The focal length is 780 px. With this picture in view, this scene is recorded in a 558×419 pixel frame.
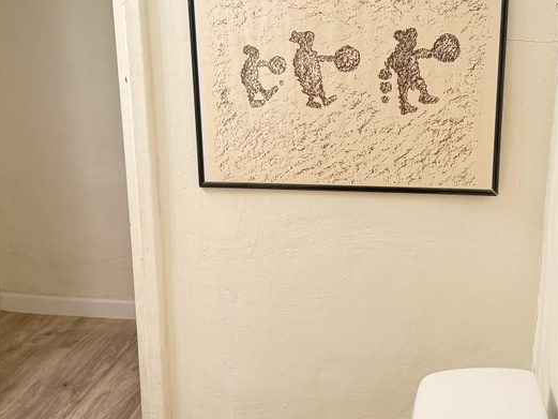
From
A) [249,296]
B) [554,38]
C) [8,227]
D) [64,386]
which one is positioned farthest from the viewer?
[8,227]

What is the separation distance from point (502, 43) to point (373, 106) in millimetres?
294

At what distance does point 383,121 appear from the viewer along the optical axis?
1.66 meters

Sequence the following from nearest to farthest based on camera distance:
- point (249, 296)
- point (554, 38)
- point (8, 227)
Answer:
point (554, 38) < point (249, 296) < point (8, 227)

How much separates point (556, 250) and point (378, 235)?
0.41 meters

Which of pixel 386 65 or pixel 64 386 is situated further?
pixel 64 386

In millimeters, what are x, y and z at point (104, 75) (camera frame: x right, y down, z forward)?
(-695, -535, 3273)

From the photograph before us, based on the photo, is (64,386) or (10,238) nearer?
(64,386)

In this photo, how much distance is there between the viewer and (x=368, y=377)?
71.2 inches

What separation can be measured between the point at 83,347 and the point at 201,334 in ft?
5.06

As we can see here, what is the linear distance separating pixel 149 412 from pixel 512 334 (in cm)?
91

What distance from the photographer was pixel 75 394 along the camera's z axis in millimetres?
2931

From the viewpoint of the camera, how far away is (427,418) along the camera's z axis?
1.27 meters

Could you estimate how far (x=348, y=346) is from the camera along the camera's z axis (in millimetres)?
1804

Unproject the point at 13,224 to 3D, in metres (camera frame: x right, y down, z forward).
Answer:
(-1.15, 0.07, 3.55)

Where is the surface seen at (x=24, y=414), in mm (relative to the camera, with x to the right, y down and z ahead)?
(-883, 716, 2804)

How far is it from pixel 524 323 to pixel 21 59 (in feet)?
8.01

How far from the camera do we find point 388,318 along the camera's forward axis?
1766 mm

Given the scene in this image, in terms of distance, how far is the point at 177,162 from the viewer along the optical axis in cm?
181

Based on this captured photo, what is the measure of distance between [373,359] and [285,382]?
22cm

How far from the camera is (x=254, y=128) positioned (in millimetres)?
1739

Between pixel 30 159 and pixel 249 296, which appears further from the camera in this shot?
pixel 30 159

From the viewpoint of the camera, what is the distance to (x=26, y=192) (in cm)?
349
